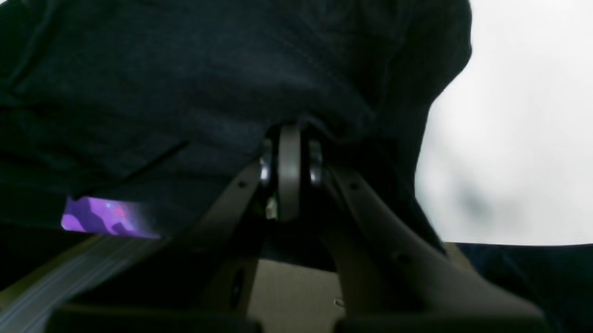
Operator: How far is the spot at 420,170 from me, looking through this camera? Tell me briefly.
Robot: About 14.7 cm.
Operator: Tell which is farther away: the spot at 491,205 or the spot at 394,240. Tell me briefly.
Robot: the spot at 491,205
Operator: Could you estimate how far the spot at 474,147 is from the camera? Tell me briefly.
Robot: Looks like 14.3 cm.
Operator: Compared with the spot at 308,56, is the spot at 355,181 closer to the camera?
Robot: Yes.
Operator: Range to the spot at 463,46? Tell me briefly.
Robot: Looks like 12.0 cm.
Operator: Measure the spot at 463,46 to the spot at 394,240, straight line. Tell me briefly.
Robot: Straight line: 10.9 cm.
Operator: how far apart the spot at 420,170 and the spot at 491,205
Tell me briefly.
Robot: Best guess: 5.2 cm.
